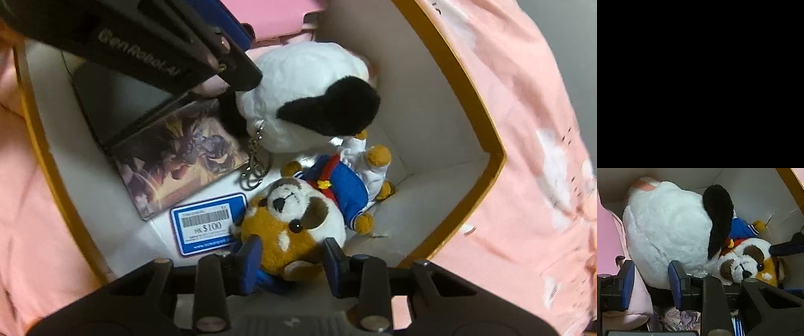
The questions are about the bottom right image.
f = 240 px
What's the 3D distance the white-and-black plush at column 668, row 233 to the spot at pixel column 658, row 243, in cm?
1.1cm
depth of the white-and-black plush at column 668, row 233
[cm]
17.0cm
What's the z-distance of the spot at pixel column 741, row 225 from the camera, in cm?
23.3cm
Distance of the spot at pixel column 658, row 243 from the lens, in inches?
6.7in
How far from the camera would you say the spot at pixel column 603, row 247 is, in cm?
15.0cm
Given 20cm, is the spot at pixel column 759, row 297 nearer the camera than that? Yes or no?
Yes
